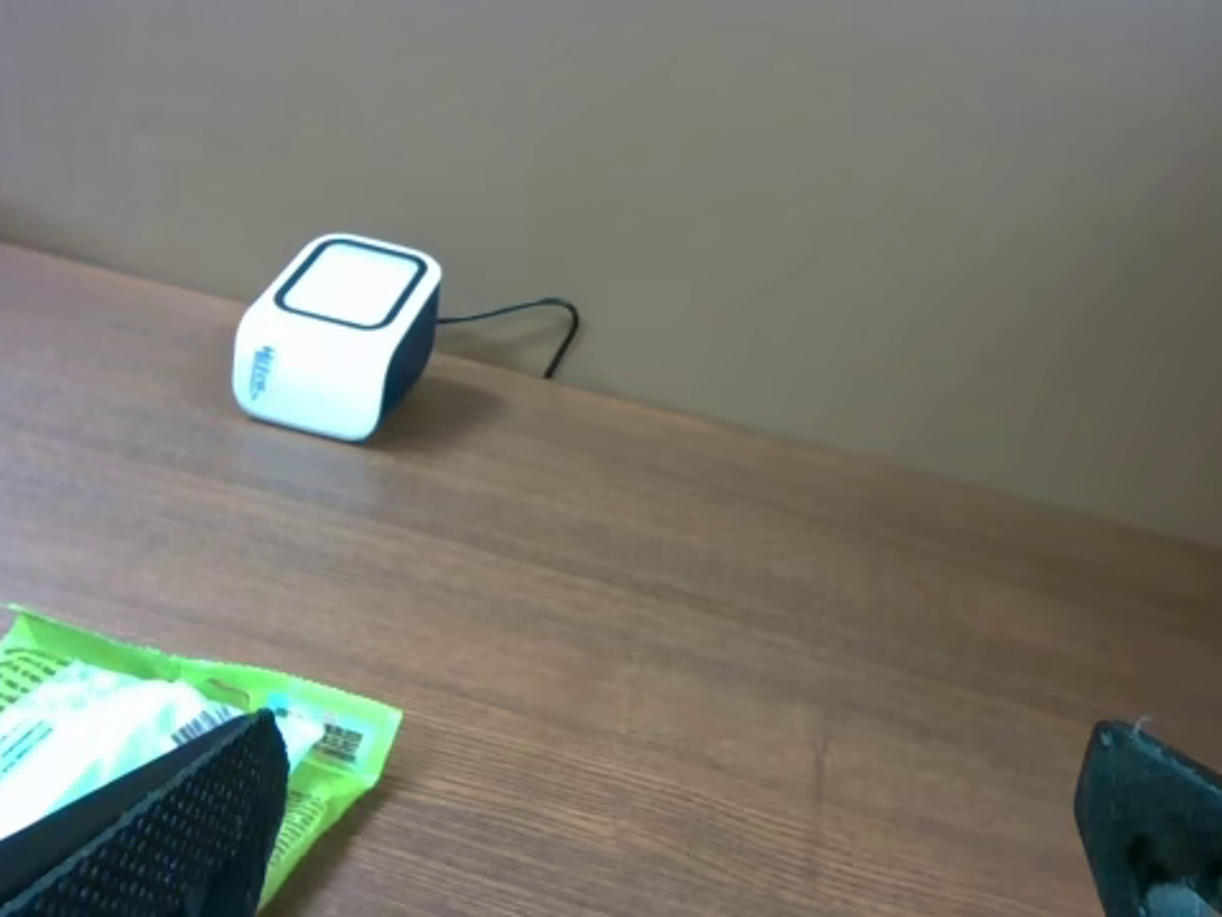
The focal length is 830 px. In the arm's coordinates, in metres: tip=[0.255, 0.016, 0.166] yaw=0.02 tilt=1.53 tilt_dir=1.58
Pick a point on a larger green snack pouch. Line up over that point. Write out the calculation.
Larger green snack pouch: pixel (75, 704)
Where the gripper would land: below the image
Offset right in the image ~ -0.158 m
Offset up in the image ~ 0.117 m
Image right, in the arm's axes = (cos(yaw), sin(yaw)) = (cos(0.02), sin(0.02)) = (1.000, 0.020)
Image up, in the arm's axes = (-sin(yaw), cos(yaw)) = (-0.020, 1.000)
Move = offset right * image right + offset up * image up = -0.158 * (1.000, 0.020) + 0.117 * (-0.020, 1.000) = (-0.160, 0.114) m
Target = tip + move = (0.255, 0.016) + (-0.160, 0.114) = (0.095, 0.130) m
Distance to move = sqrt((-0.160)**2 + 0.114**2) = 0.196 m
Lined up before moving (within 0.02 m)? 0.196 >= 0.02, so no
